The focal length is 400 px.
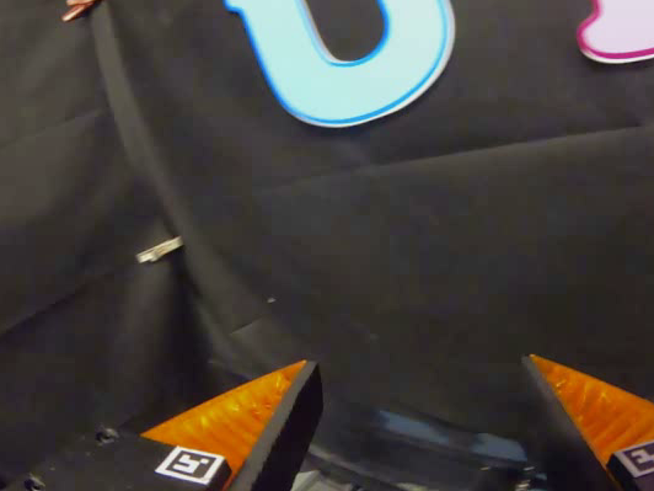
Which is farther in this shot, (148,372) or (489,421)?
(148,372)

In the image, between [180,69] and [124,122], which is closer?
[180,69]

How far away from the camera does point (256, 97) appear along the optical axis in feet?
1.856

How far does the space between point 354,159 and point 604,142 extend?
0.307 meters

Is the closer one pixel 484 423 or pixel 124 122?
pixel 484 423

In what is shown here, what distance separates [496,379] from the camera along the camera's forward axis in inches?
23.18

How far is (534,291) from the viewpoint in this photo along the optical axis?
0.450 meters

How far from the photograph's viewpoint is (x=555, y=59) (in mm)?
285

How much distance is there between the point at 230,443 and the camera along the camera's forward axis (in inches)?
3.79

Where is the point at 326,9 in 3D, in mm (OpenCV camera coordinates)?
(-17, -318, 405)

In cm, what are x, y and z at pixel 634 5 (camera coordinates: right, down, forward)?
(24.7, -23.0, 20.3)

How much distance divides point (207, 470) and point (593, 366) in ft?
1.836

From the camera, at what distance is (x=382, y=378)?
0.795m

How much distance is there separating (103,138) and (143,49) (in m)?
0.260

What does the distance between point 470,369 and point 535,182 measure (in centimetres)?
39.5

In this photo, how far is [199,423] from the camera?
106 mm

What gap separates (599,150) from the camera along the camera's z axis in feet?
1.009
